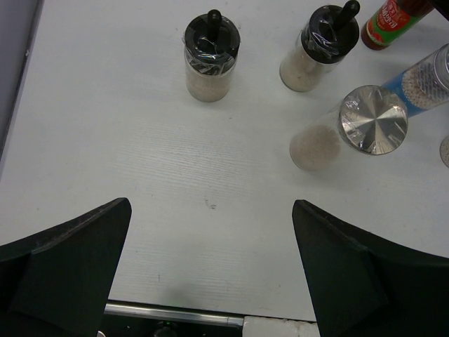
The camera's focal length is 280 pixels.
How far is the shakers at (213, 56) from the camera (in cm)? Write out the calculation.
Actual span ≈ 5.7 cm
Edge pixels: (183, 50), (236, 61)
Apparent span = sqrt((236 - 183)^2 + (61 - 50)^2) = 54 px
Distance = focal length * actual span / apparent span = 280 * 5.7 / 54 = 29.6 cm
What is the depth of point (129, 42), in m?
0.397
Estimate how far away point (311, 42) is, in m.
0.310
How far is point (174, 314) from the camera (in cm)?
36.1
